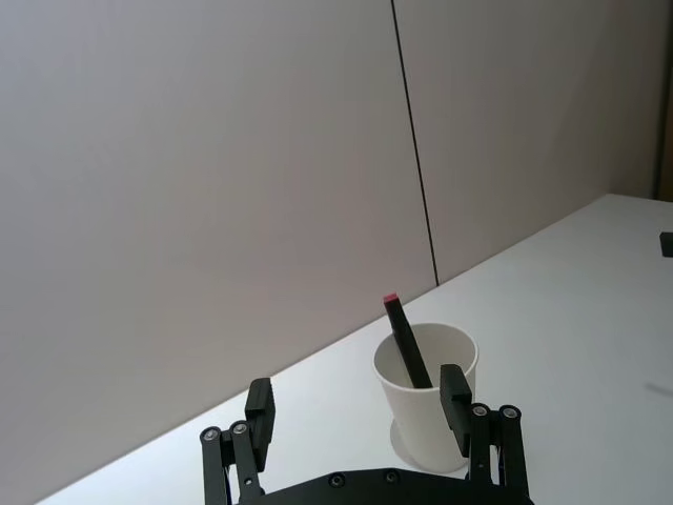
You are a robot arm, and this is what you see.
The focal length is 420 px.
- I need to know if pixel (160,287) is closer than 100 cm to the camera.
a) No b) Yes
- b
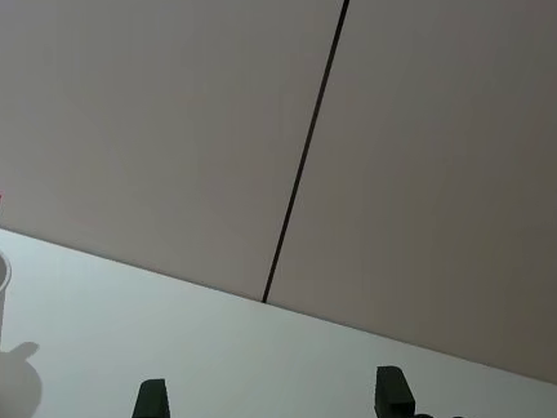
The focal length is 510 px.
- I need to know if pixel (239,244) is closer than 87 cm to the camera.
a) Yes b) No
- a
